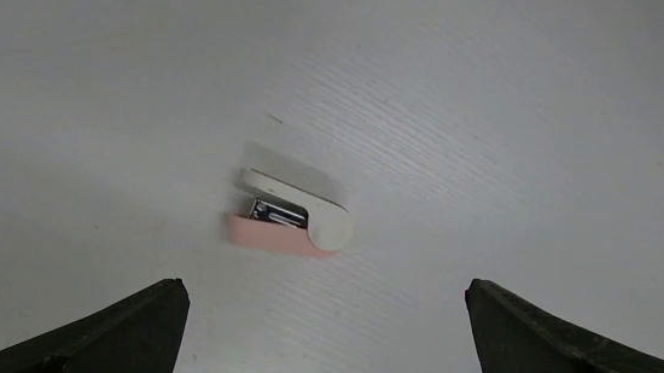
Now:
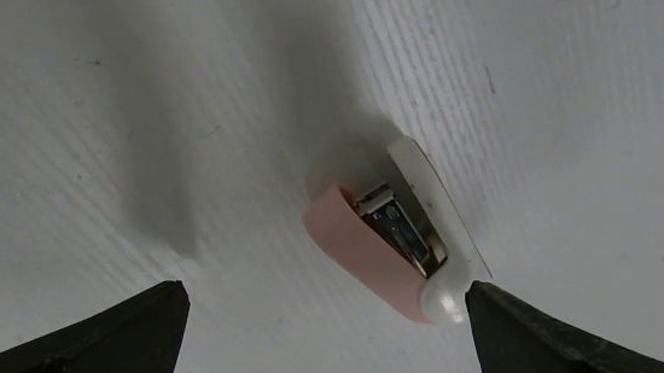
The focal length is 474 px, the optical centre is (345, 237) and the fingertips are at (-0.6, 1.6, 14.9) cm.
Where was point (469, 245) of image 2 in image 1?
[314, 198]
